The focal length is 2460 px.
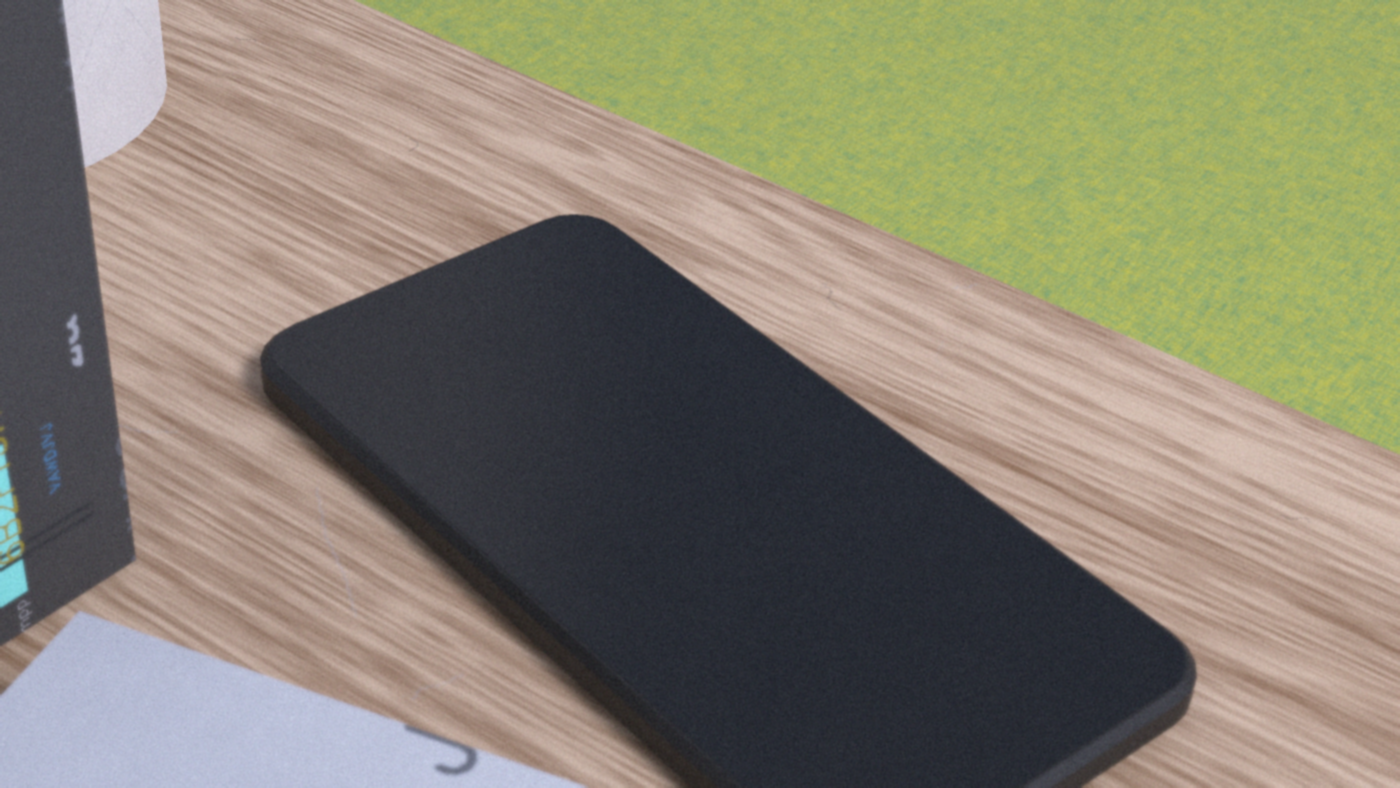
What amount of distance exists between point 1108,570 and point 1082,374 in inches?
2.09

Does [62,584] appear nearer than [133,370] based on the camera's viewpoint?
Yes

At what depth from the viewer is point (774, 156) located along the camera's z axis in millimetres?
2247

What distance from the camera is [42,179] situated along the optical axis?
0.34 m

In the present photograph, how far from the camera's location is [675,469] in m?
0.41

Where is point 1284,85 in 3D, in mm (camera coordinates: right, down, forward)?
(568, -300, 2388)

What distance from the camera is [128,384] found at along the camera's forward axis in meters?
0.43

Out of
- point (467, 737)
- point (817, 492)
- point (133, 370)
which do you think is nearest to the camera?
point (467, 737)

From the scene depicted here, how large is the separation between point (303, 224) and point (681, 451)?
0.344 feet

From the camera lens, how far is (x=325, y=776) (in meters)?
0.33

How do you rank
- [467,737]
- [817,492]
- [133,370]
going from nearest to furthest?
1. [467,737]
2. [817,492]
3. [133,370]

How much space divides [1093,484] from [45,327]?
0.580ft

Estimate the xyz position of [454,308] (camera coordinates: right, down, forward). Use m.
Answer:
(-0.044, -0.015, 0.440)

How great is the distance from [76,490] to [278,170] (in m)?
0.13

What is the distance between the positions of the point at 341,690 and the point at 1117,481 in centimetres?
13.8

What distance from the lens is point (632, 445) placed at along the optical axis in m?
0.41

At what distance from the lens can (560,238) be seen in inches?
18.06

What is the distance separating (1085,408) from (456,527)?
0.12 m

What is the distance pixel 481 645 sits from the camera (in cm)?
38.4

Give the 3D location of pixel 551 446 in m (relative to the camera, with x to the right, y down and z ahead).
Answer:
(-0.025, 0.009, 0.411)

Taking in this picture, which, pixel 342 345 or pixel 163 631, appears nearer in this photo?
pixel 163 631

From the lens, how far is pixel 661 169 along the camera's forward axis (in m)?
0.49

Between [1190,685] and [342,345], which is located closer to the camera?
[1190,685]
